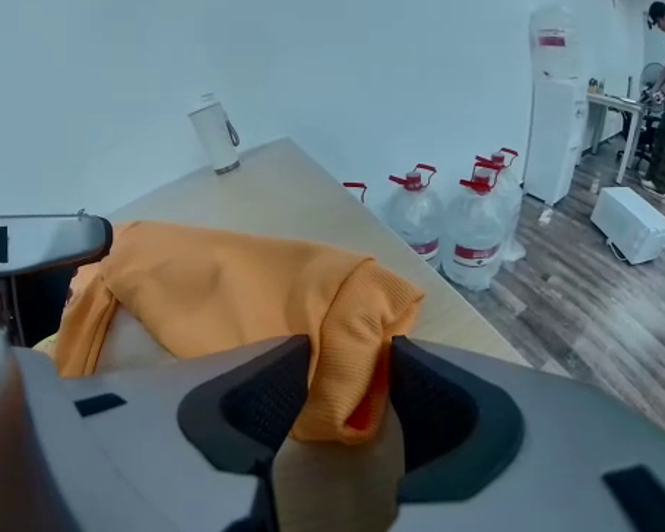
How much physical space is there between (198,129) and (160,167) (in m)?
0.341

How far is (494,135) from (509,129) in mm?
159

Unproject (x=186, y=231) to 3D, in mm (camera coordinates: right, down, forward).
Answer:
(-170, -35, 232)

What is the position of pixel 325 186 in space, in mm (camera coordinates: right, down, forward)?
(-11, -110, 294)

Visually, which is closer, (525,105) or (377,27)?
(377,27)

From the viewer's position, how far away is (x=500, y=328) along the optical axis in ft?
2.494

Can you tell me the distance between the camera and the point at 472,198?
0.689 metres

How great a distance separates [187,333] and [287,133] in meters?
0.750

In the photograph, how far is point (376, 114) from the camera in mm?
730

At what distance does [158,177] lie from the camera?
0.640 meters

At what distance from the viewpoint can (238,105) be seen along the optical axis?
0.586 meters

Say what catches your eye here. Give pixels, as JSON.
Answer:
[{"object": "bunched cuff", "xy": [344, 348]}]

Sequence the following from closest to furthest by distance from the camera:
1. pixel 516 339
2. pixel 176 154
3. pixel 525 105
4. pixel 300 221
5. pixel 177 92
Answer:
pixel 300 221 → pixel 177 92 → pixel 176 154 → pixel 516 339 → pixel 525 105

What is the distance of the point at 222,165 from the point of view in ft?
1.633

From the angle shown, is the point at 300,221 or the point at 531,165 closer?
the point at 300,221

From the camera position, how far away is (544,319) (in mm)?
708

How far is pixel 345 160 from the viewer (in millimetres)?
816

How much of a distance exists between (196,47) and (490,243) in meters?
1.240
